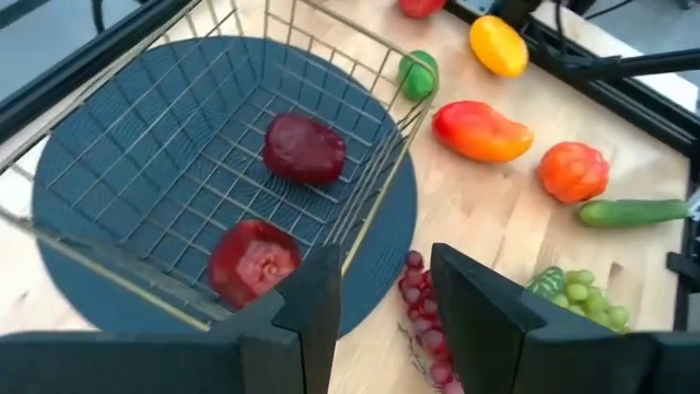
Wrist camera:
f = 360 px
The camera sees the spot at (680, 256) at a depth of 45.7 cm.
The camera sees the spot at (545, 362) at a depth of 5.2 cm.
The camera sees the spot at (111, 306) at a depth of 30.4 cm.
